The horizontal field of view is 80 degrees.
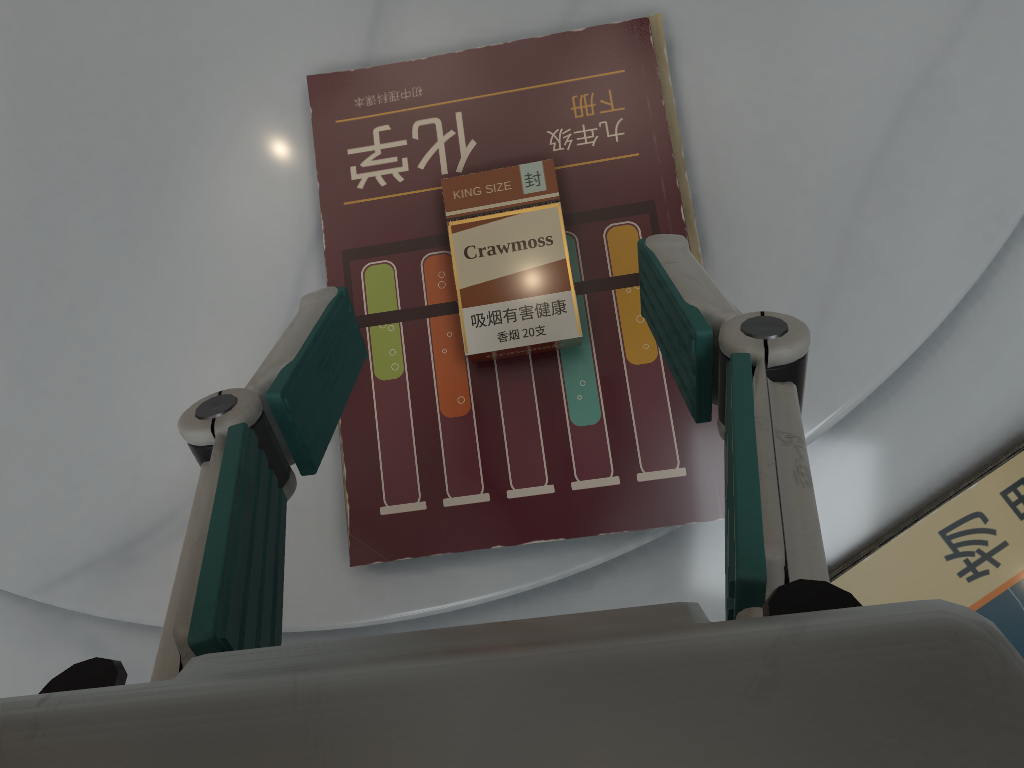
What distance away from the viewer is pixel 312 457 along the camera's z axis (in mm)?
144

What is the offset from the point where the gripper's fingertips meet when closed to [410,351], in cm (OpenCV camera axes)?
(-4.7, 0.1, 13.8)

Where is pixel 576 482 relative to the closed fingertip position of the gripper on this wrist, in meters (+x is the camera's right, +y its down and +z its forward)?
(0.036, 0.064, 0.123)

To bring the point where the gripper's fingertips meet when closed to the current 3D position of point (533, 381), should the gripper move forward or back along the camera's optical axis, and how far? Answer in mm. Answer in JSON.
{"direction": "forward", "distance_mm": 131}

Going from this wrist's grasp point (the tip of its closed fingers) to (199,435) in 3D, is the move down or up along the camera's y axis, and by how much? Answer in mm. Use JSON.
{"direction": "down", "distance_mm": 27}

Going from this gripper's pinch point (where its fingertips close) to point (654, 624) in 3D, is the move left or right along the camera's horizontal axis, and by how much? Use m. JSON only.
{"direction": "right", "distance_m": 0.018}

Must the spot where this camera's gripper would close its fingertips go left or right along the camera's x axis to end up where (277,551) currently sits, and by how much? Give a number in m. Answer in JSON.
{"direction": "left", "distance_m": 0.041}

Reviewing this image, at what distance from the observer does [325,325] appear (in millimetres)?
163

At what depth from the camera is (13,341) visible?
0.347 meters

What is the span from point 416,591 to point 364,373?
4.45 inches

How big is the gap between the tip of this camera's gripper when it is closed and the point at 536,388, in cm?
13.3

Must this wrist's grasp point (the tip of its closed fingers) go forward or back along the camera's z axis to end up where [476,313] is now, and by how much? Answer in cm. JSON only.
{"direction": "forward", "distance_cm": 11.5}

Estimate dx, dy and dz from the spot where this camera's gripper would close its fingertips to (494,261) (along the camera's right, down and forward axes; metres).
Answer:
(-0.004, -0.041, 0.118)

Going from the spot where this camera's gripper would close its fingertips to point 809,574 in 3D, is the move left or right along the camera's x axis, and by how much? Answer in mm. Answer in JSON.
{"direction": "right", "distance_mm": 44}

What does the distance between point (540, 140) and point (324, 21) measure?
0.154 meters

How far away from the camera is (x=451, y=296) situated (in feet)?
1.023

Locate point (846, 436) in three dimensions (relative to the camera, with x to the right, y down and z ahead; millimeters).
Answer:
(175, 27, 320)

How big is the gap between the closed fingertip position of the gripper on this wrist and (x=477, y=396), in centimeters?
13.5

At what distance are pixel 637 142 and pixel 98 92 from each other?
0.317m

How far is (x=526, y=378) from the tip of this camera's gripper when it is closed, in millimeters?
133
